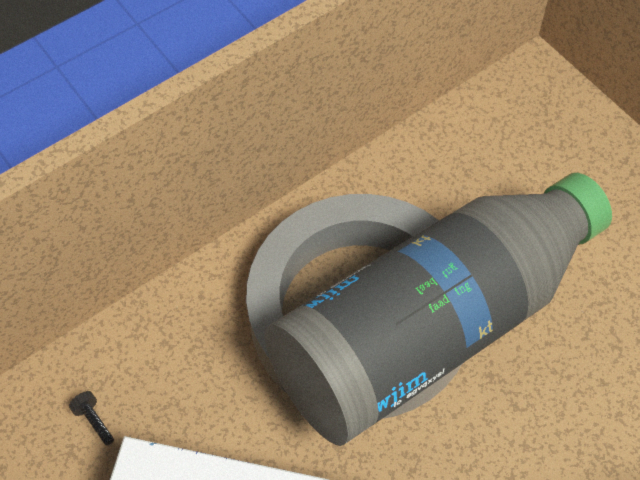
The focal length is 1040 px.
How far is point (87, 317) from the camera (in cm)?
49.4
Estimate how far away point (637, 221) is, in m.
0.519
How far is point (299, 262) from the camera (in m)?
0.500
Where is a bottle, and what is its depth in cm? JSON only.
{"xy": [430, 304], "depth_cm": 40.6}
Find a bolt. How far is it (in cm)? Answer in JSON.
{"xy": [86, 408], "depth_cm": 46.5}
